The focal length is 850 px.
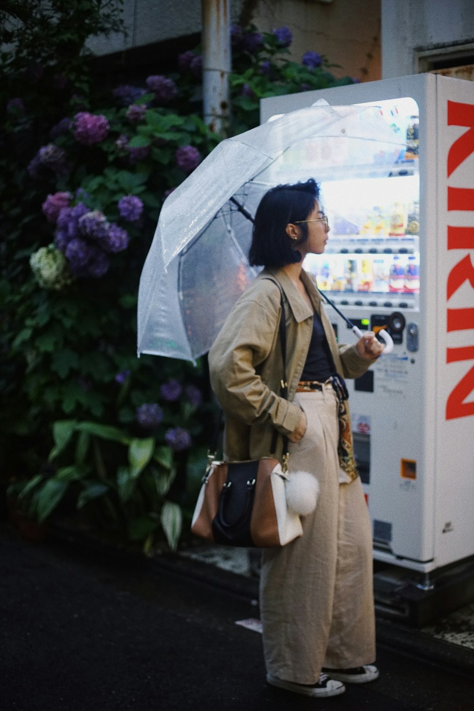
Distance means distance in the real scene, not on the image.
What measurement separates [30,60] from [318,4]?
2.17m

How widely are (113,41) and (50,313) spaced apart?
195 cm

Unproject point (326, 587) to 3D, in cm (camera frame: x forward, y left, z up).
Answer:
(346, -36, -94)

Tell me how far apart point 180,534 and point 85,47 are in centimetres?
333

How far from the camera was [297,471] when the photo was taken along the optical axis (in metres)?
3.43

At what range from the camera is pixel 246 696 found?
365 centimetres

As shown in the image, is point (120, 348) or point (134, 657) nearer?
point (134, 657)

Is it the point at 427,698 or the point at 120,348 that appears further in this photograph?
the point at 120,348

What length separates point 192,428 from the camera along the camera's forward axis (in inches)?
218

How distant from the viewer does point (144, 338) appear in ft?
12.0

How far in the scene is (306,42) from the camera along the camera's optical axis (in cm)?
630

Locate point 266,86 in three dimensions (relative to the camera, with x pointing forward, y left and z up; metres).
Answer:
(5.53, -0.19, 1.74)

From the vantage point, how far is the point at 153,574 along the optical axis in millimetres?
5219

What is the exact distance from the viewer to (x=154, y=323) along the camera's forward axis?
3719 mm

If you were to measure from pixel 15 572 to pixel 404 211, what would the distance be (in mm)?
3124

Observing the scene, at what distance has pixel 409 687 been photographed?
373 cm

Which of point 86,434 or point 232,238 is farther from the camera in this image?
point 86,434

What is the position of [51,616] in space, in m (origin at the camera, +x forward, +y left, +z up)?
(4.53, 0.98, -1.38)

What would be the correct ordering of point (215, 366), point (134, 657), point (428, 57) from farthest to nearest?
point (428, 57) > point (134, 657) > point (215, 366)

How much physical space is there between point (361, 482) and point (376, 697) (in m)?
0.98

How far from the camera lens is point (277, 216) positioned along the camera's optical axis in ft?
11.4

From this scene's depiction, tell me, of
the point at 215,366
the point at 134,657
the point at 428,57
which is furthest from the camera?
the point at 428,57

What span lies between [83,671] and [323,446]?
5.09 ft
